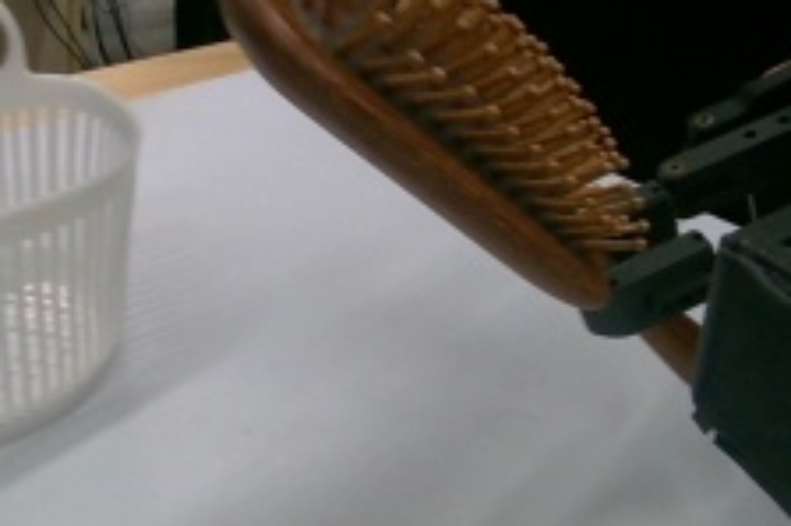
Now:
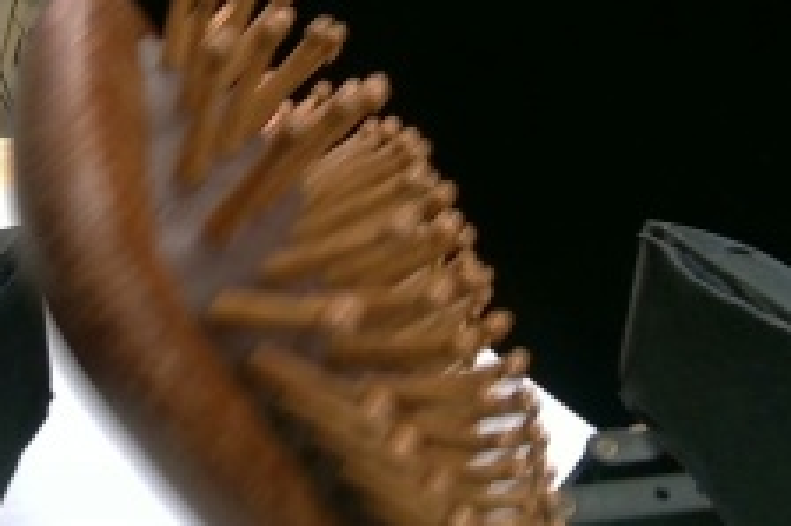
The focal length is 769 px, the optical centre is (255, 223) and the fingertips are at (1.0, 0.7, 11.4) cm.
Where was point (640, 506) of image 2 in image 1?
[736, 146]
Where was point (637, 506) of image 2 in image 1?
[734, 147]
